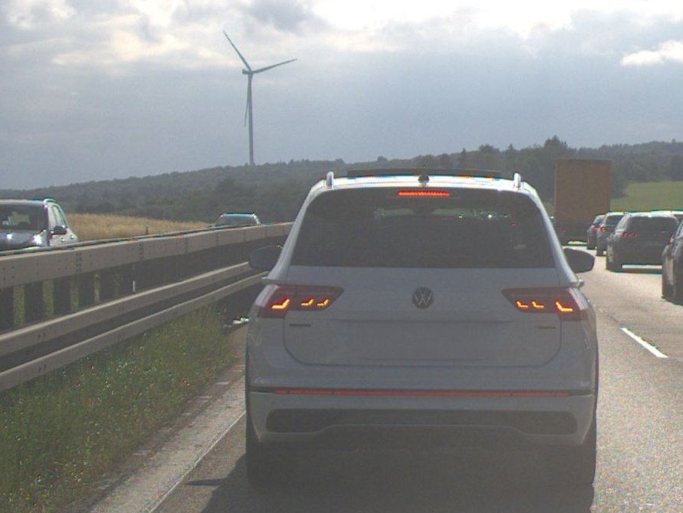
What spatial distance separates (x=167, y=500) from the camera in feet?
44.3

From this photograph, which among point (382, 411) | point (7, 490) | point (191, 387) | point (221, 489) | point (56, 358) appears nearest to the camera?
point (7, 490)

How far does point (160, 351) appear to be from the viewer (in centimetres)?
1987

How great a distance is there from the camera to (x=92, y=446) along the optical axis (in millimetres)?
14065

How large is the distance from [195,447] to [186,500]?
2927mm

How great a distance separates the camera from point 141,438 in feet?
53.9

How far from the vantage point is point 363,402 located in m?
12.8

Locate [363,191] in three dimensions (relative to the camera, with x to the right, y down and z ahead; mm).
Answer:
(111, -322, 13276)

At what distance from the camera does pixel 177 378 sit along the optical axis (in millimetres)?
19564

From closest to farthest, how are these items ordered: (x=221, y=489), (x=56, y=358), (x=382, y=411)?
(x=382, y=411) → (x=221, y=489) → (x=56, y=358)

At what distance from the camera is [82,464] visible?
13802 mm

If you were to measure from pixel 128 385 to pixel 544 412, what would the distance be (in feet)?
17.8

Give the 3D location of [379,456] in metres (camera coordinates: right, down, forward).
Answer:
(0.18, 0.96, 12.81)

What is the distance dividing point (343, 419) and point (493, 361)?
0.77 meters

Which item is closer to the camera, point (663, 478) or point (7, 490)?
point (7, 490)

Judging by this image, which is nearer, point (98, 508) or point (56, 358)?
point (98, 508)

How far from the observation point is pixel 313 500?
13.4 meters

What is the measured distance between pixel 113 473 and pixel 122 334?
456 cm

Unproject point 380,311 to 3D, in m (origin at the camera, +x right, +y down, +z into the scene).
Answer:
(0.19, 0.27, 12.74)

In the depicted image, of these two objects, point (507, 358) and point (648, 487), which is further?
point (648, 487)

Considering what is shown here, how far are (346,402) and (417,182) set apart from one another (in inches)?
103

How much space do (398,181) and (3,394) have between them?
2.62 meters

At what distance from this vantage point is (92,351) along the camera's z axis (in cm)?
1738
